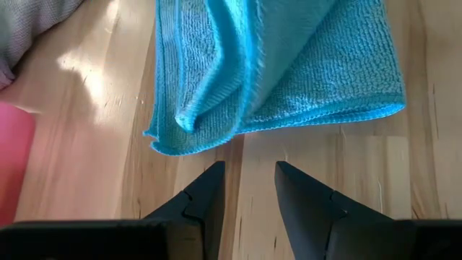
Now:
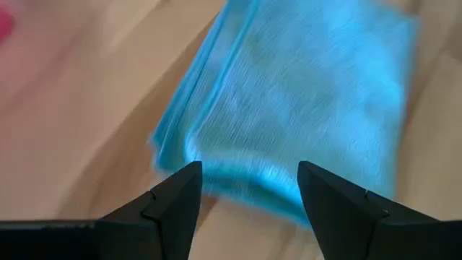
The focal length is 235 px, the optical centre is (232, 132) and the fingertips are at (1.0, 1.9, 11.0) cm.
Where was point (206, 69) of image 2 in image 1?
[166, 48]
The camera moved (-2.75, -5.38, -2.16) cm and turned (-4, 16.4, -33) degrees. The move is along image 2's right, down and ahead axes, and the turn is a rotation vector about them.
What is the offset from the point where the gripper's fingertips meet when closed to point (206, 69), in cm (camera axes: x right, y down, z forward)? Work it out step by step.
Same point in image 1: (166, 48)
Lens distortion: small
With the camera's turn undone = (166, 48) rotated by (4, -16.4, 33) degrees = (158, -26)
Disparity in y = -26 - 69 = -95 px
Pixels from centre = -26 - 132 = -158 px
Depth = (focal length * move down - pixels from centre * move ahead) / disparity = (235 * (-5.38) - (-158) * (-2.16)) / (-95) = (-1264.3 - 341.28) / (-95) = -1605.58 / (-95) = 16.9 cm
Right of the camera = (x - centre x) * depth / focal length = (206 - 232) * 16.9 / 235 = -1.9 cm
Down from the camera = (y - centre y) * depth / focal length = (69 - 132) * 16.9 / 235 = -4.5 cm
Offset = (right, down, depth) - fingertips = (-1.9, -4.5, 16.9) - (1.0, 1.9, 11.0) = (-2.9, -6.4, 5.9) cm
Would closing now pinch that exact spot? no
